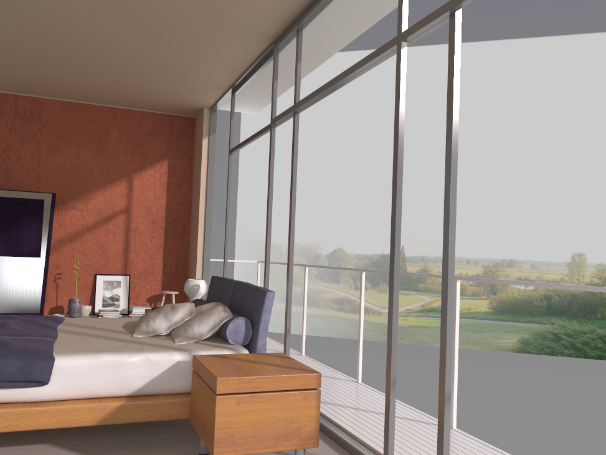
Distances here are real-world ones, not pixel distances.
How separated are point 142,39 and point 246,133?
68.7ft

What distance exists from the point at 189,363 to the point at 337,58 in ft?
76.1

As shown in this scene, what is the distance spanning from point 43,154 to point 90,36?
2.72 meters

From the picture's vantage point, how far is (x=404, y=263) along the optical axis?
76.8 ft

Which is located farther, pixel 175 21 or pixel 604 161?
pixel 604 161

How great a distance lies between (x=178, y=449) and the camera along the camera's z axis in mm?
3276

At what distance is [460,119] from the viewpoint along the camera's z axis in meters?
23.1

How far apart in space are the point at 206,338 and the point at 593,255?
831 inches

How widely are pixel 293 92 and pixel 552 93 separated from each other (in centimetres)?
1098

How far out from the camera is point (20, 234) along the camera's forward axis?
22.4 feet

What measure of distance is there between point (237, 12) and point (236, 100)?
2.65 meters

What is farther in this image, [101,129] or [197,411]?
[101,129]

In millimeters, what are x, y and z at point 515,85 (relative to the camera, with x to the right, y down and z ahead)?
(8638, -5761, 22484)

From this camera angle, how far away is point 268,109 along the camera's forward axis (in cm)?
2573

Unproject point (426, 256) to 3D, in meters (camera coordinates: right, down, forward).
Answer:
(5.20, 1.22, 23.14)

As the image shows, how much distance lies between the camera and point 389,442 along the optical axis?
115 inches

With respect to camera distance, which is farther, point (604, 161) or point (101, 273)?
point (604, 161)

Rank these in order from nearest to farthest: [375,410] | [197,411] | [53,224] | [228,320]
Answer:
1. [197,411]
2. [228,320]
3. [375,410]
4. [53,224]

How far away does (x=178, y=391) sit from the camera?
334cm

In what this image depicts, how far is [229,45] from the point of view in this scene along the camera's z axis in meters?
5.29

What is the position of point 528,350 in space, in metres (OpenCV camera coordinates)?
(8.89, 4.85, 21.72)

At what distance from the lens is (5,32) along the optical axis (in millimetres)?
5191

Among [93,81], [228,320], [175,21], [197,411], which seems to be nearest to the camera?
[197,411]
